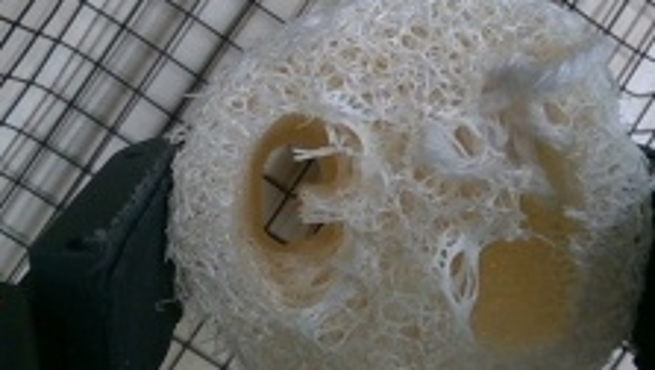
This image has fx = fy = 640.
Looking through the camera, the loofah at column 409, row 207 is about 67 mm away.
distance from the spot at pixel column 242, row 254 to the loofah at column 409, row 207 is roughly 19 mm
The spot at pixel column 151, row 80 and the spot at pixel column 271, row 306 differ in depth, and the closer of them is the spot at pixel column 271, row 306.
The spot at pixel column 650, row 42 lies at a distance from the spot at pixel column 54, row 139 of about 175 mm.
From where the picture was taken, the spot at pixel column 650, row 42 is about 185 mm away.
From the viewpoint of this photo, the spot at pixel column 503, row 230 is 69 mm away.
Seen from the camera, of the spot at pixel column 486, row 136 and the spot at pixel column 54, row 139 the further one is the spot at pixel column 54, row 139.
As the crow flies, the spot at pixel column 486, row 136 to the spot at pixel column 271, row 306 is 29 mm.
